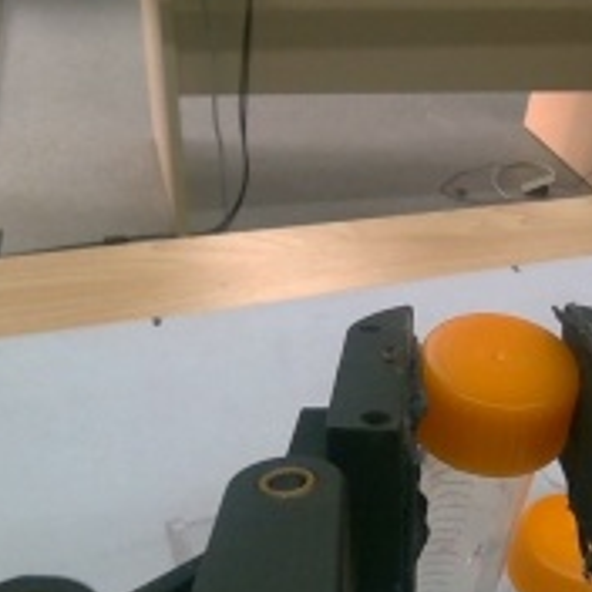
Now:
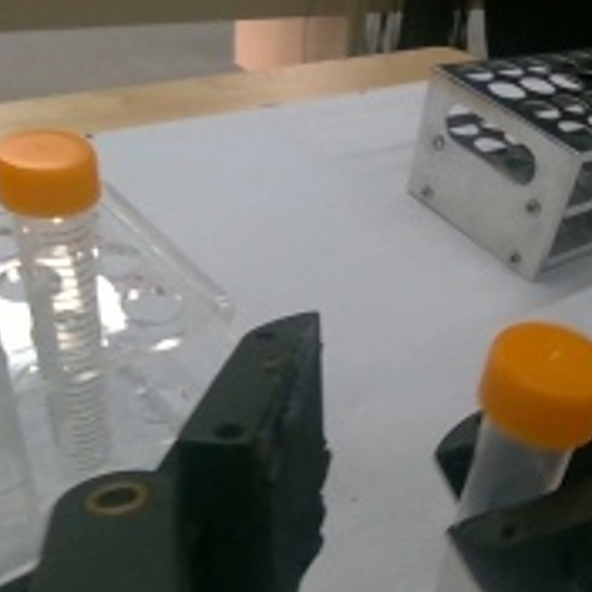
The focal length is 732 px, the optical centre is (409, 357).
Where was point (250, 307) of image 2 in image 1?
out of view
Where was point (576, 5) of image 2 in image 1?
out of view
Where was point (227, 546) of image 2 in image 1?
on the gripper
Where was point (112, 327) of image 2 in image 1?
out of view
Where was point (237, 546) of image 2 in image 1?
on the gripper
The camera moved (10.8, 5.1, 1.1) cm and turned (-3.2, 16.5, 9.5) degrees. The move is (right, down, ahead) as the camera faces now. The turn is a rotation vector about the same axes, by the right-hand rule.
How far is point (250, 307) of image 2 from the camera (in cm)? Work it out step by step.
In image 1: out of view, so can't triangulate
Depth by eye ~ 31.9 cm
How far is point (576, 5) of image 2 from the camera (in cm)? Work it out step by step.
In image 1: out of view, so can't triangulate
Depth by eye ~ 131.4 cm
